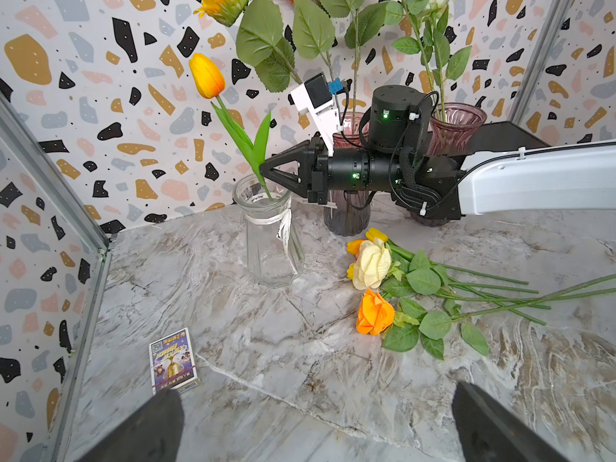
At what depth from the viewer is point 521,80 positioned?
2.745 feet

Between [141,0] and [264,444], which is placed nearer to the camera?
[264,444]

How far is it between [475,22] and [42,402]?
3.689 ft

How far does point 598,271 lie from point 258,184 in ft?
2.064

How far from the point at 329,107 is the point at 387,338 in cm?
32.4

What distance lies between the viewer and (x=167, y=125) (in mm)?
577

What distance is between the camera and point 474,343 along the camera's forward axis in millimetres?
422

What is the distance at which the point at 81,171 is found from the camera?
22.32 inches

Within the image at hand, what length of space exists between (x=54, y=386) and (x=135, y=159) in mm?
401

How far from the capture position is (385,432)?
352 mm

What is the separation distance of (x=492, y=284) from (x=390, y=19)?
47.4cm

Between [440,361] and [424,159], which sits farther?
[440,361]

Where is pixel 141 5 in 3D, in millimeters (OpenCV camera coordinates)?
(-261, -332, 468)

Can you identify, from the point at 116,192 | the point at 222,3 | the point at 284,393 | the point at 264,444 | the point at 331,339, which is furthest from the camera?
the point at 116,192

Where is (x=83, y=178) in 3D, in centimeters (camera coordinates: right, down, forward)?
(-43.8, -9.5, 57.4)

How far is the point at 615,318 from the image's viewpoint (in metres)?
0.432

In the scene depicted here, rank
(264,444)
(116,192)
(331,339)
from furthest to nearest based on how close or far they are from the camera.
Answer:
(116,192) → (331,339) → (264,444)

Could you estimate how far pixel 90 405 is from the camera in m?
0.402

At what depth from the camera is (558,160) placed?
268mm

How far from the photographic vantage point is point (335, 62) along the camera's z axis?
632mm

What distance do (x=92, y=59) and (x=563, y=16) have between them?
1057mm

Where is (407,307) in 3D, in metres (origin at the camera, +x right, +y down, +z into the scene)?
(0.162, 0.118, 0.449)

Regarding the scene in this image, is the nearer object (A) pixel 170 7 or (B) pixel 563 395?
(B) pixel 563 395
